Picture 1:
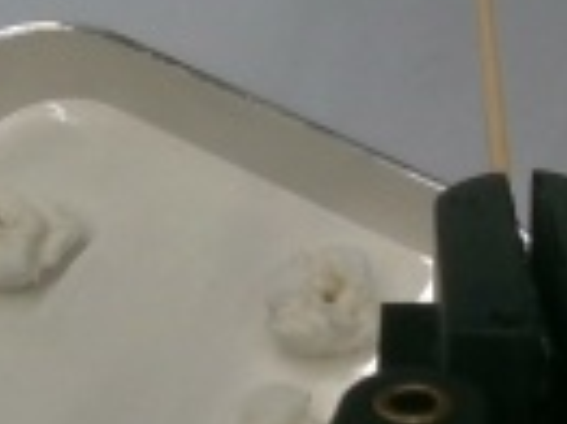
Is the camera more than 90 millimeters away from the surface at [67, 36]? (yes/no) Yes
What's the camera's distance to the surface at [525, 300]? Approximately 81 millimeters
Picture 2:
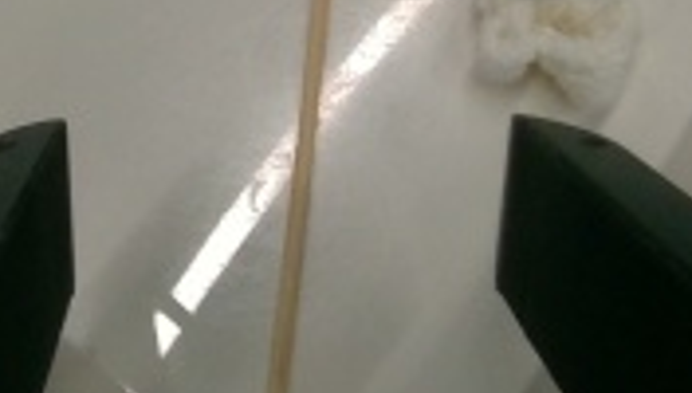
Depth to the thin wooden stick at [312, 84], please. Approximately 141 millimeters
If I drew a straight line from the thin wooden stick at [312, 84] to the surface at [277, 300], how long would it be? Approximately 36 millimeters
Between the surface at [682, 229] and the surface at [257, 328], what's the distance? Approximately 67 millimeters
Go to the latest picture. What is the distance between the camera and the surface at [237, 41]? Approximately 142 millimeters
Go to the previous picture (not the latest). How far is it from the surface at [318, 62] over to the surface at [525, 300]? Approximately 159 millimeters
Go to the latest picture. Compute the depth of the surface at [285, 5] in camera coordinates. Approximately 145 millimeters
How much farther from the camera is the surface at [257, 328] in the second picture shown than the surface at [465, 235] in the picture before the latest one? 34 millimeters
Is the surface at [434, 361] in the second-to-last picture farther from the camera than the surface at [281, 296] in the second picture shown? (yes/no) No
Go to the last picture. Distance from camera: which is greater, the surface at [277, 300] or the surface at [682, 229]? The surface at [277, 300]
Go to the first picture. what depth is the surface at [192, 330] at Approximately 195 millimeters
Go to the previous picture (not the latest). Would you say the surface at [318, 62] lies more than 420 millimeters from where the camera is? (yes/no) No
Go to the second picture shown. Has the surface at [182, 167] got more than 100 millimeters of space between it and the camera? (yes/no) Yes
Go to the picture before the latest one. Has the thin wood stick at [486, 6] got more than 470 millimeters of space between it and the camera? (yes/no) No
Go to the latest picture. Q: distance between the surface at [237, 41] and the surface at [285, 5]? Approximately 11 millimeters
